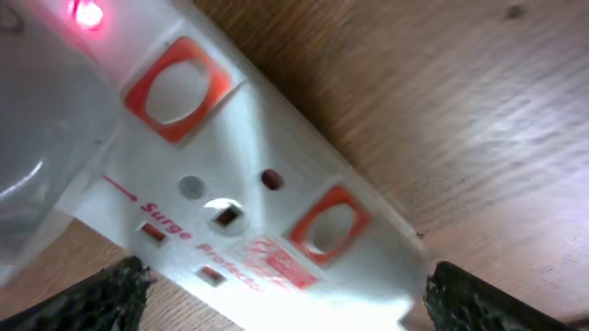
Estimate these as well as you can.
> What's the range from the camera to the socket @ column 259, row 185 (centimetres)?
7.9 centimetres
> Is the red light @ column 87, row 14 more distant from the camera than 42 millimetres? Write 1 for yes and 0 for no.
1
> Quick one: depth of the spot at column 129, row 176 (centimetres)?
7.8 centimetres
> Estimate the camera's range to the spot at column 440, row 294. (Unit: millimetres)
90 millimetres
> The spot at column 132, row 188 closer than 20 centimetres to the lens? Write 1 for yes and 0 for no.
1
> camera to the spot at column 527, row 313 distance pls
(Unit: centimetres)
6.1 centimetres
